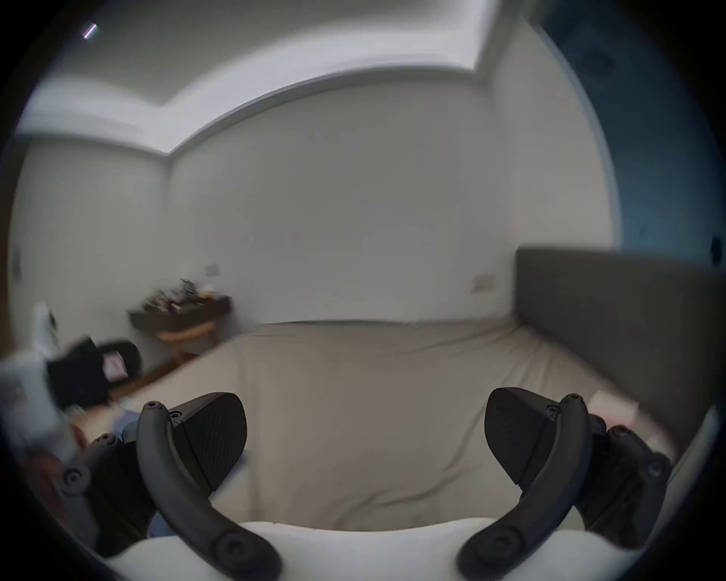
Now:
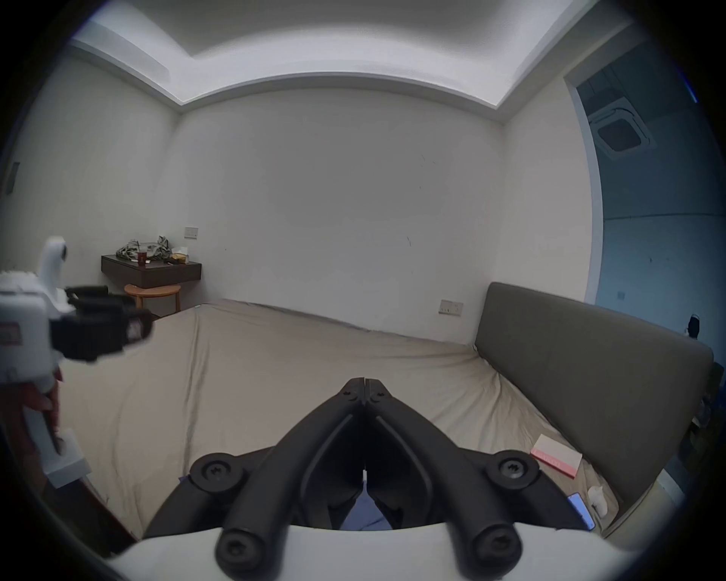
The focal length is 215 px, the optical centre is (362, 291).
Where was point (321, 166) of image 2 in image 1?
[320, 175]
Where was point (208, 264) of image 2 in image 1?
[236, 296]
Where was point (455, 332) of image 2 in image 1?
[492, 306]
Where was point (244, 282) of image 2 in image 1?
[275, 305]
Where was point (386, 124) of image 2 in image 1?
[372, 117]
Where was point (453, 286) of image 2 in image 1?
[480, 260]
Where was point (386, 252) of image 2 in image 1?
[406, 242]
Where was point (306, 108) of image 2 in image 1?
[289, 123]
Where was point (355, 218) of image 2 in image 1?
[368, 216]
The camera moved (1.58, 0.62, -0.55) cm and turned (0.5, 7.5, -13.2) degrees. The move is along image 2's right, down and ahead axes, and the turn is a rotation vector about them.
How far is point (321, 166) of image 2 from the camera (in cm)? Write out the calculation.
Match in image 1: (320, 175)
Lens distortion: too large to triangulate
Depth by eye ~ 136.7 cm
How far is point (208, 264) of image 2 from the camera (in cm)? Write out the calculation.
Match in image 1: (236, 296)
Lens distortion: too large to triangulate
Depth by eye ~ 150.1 cm
